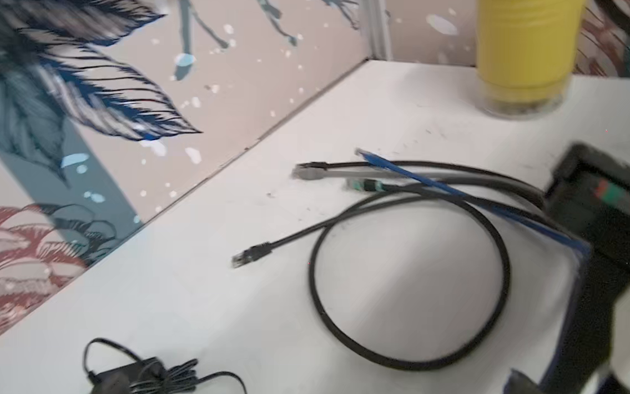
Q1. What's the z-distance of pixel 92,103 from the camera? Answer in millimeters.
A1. Pixel 92,103 sits about 468 millimeters away.

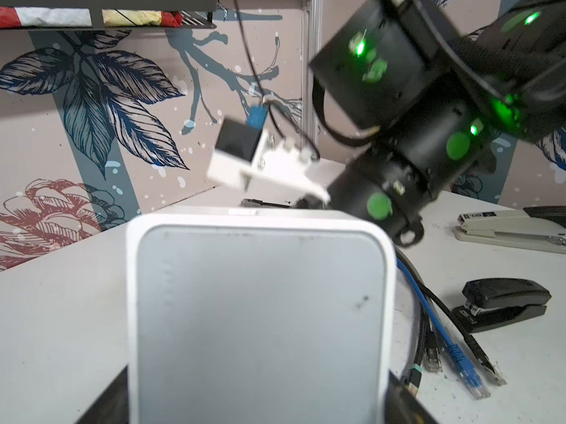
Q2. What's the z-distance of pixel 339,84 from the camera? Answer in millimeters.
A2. Pixel 339,84 sits about 181 millimeters away.

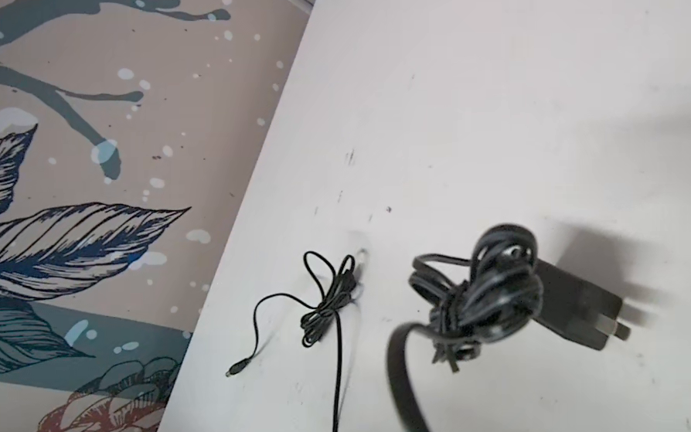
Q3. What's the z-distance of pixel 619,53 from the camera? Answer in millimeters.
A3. Pixel 619,53 sits about 269 millimeters away.

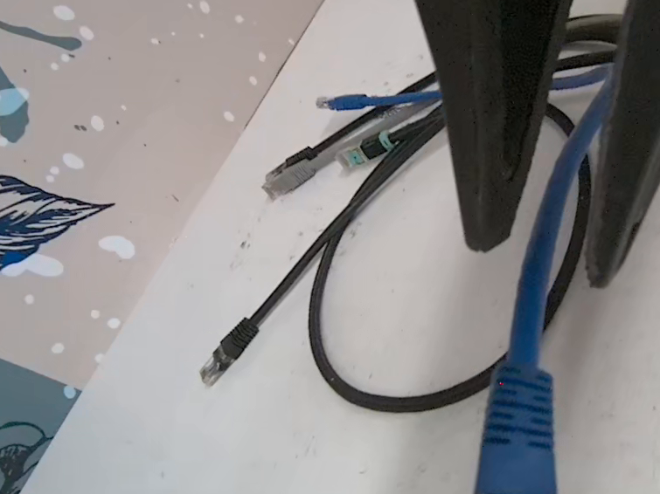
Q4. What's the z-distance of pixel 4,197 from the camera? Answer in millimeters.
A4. Pixel 4,197 sits about 565 millimeters away.

